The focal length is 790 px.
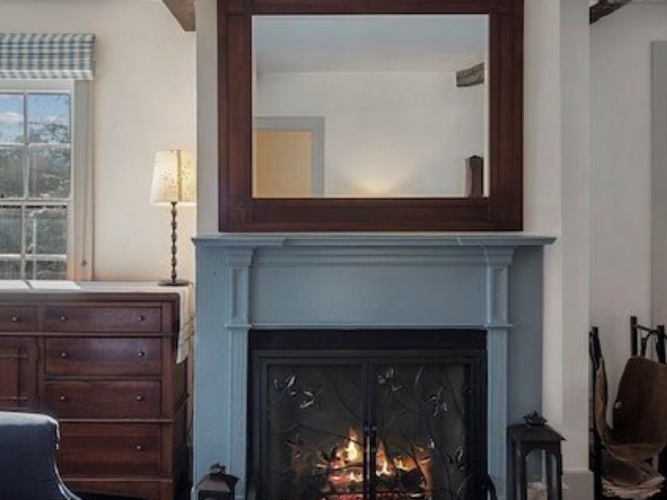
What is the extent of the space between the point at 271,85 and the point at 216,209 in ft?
1.88

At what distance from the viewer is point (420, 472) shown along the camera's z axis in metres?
3.37

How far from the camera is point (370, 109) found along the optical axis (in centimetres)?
338

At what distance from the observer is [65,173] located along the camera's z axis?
4.06 metres

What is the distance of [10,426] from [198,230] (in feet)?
4.23

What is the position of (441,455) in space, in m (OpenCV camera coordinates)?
(0.46, 0.88, 3.38)

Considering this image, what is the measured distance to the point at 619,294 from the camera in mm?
4152

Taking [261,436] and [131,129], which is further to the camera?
[131,129]

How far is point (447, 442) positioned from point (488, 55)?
165 centimetres

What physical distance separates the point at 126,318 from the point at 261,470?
2.91 feet

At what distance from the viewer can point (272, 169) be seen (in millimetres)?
3374

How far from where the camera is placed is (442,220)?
11.2 ft

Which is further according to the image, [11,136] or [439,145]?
[11,136]

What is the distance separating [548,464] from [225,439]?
133 centimetres

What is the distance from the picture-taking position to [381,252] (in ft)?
11.0

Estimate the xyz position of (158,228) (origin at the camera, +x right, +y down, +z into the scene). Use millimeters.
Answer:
(-895, -108, 4026)

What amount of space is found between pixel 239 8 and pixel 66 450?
2060 millimetres

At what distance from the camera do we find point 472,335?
341 cm

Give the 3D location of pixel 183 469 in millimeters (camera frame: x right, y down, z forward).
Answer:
(-743, 1086, 3868)

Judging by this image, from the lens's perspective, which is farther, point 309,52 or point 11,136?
point 11,136

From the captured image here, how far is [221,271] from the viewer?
3356 millimetres
